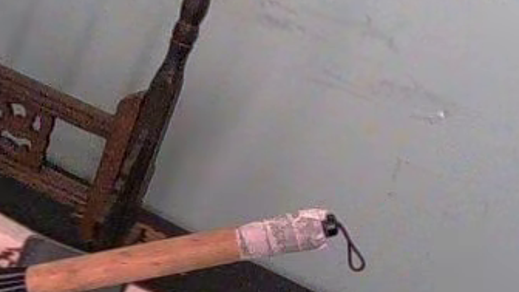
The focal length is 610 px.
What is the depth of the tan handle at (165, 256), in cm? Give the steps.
Actual size ≈ 11.1 cm
Endpoints: (27, 282), (323, 227)
Size in pixels = sqrt((323 - 27)^2 + (282 - 227)^2) = 301 px
Distance = focal length * actual size / size in pixels = 610 * 11.1 / 301 = 22.5 cm
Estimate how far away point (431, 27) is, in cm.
36.6
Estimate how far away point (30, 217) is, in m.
0.392
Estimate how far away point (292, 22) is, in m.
0.387
